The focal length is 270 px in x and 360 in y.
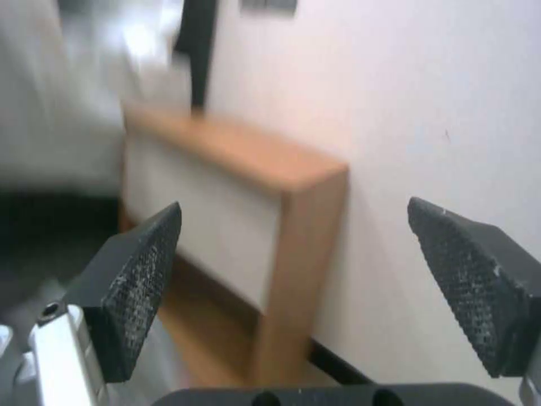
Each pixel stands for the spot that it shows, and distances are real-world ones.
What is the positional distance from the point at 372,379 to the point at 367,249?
0.876ft

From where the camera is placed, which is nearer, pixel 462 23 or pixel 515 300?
pixel 515 300

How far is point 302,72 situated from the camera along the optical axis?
0.70 m

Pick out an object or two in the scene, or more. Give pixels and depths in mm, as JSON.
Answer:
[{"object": "table", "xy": [242, 185], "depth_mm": 430}]

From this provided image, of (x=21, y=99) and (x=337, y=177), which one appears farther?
(x=337, y=177)

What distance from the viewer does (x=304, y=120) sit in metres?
0.71

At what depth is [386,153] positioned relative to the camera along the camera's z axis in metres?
0.62

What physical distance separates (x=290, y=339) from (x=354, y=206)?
28.4 cm

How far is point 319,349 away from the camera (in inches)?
30.45

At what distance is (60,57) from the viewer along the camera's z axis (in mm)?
438

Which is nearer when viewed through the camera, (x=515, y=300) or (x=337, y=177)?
(x=515, y=300)

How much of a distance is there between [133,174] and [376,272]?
58.2cm

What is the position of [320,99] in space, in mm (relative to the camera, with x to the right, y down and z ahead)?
(128, -192, 681)

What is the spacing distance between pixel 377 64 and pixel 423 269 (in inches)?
14.22

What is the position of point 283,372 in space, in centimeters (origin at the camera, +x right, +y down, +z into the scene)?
(3.1, 28.6, 60.7)

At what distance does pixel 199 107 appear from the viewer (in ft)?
2.80

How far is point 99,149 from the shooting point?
54.1cm

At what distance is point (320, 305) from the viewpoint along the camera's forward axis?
2.487 feet
